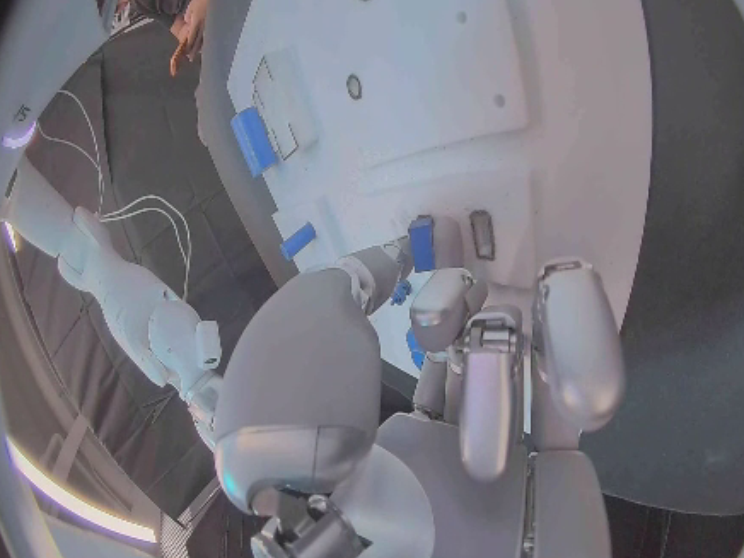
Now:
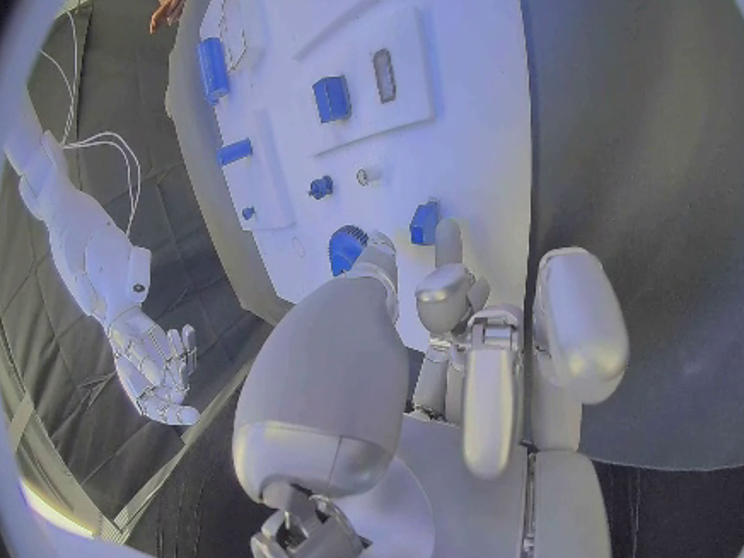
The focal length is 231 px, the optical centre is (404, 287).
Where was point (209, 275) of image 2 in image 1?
[262, 290]
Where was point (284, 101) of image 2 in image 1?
[350, 201]
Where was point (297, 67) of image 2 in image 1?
[365, 174]
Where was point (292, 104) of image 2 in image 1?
[362, 208]
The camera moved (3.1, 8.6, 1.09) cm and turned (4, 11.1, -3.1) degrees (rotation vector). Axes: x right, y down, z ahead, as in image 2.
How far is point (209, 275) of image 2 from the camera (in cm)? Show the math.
Same point in image 1: (262, 290)
Lens distortion: too large to triangulate
Estimated depth ≈ 94.7 cm
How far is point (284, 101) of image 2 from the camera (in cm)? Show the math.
Same point in image 1: (350, 201)
Lens distortion: too large to triangulate
Estimated depth ≈ 16.7 cm
